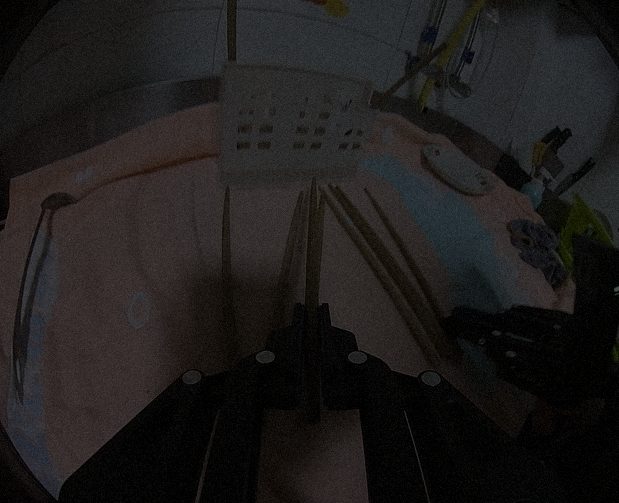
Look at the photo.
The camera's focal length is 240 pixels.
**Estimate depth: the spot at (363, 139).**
281 millimeters

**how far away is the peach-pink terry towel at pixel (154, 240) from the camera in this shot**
182 millimeters

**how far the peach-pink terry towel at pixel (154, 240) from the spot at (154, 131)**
159 millimeters

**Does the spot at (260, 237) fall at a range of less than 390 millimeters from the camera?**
Yes

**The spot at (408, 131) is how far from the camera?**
447 millimeters

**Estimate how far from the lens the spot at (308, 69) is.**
178 millimeters

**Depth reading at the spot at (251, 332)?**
152 millimeters

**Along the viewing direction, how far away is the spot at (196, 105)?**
247 millimeters

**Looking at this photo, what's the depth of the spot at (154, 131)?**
226 millimeters

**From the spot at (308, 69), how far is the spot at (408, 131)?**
356 millimeters

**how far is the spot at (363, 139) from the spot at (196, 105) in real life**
227 millimeters

